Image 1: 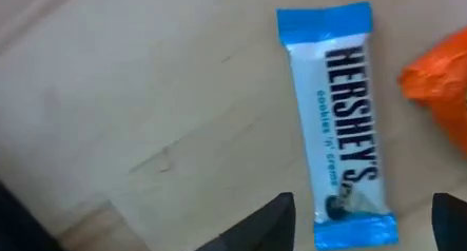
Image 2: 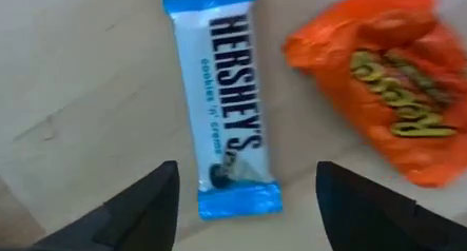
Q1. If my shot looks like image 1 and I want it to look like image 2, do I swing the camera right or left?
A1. Right.

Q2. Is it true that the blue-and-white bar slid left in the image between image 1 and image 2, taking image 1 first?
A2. Yes.

